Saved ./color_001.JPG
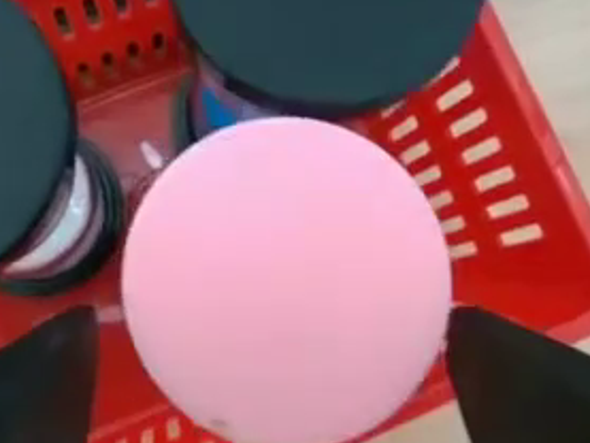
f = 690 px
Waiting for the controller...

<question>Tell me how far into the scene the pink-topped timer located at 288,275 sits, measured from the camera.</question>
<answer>9.0cm.</answer>
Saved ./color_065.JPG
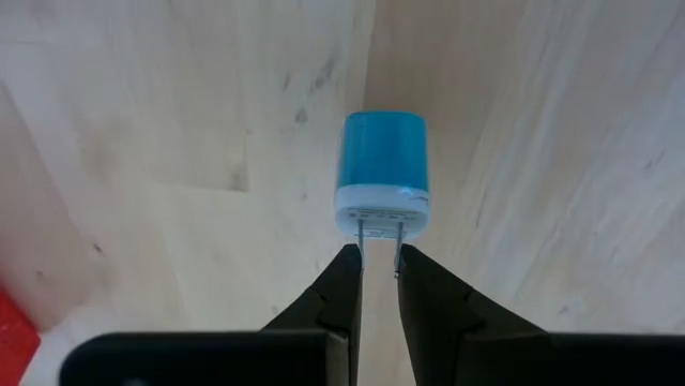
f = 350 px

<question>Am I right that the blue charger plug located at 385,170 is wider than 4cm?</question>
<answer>No.</answer>
